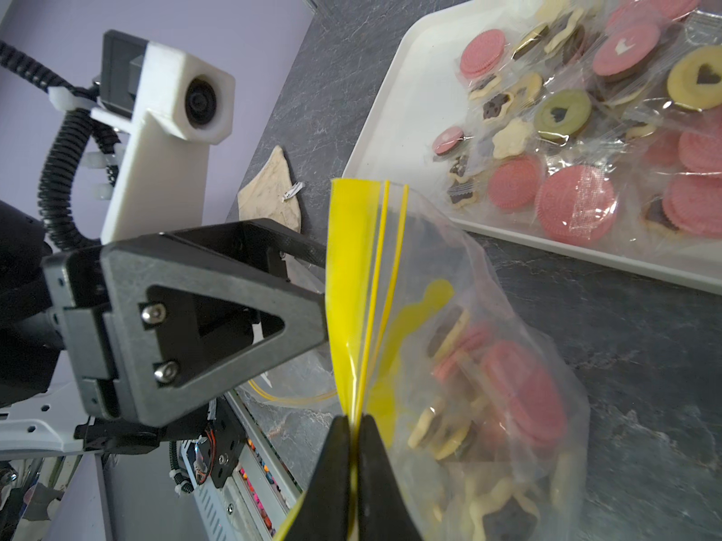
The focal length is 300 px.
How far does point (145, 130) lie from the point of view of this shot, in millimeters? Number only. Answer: 100
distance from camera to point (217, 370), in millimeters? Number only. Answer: 100
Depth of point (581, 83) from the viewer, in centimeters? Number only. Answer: 20.2
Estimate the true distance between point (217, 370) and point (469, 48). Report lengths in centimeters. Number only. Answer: 36.9
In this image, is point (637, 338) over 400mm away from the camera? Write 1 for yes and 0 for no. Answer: 0
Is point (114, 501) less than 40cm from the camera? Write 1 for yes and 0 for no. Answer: 0
